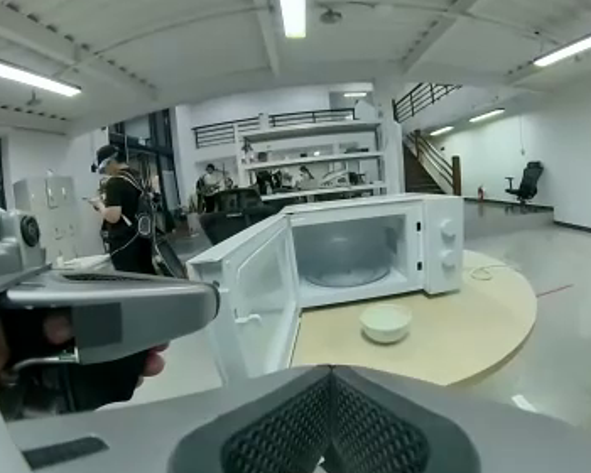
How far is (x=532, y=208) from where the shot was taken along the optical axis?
3911 mm

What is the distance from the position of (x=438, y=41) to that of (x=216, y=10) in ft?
8.26

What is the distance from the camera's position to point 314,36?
264.1 cm

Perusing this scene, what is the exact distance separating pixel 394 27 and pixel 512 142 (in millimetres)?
3880

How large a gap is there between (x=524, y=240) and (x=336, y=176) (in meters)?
3.18

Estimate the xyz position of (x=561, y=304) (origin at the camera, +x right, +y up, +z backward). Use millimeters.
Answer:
(2223, -595, -1444)

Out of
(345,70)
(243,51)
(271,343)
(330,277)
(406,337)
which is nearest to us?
(271,343)

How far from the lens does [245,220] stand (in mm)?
1659

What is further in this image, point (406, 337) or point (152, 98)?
point (152, 98)

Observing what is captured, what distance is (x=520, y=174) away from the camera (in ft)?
13.43

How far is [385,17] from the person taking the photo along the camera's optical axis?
2.23 meters

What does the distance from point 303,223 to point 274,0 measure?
7.688 ft

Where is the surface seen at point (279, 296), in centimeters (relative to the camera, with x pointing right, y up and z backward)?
(-3.2, -11.6, -49.2)

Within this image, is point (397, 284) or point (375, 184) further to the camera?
point (375, 184)

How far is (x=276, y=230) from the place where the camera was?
496 millimetres

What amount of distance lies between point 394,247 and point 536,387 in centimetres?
125.7

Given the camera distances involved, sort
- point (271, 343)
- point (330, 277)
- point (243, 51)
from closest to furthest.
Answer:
1. point (271, 343)
2. point (330, 277)
3. point (243, 51)

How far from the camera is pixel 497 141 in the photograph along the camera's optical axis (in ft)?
14.66

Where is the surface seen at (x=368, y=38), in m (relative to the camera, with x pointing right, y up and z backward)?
(0.854, 2.537, -2.680)

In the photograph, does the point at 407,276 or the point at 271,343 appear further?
the point at 407,276

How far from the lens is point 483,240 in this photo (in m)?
3.44

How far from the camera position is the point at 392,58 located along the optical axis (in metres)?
3.22

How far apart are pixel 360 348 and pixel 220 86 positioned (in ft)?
13.54
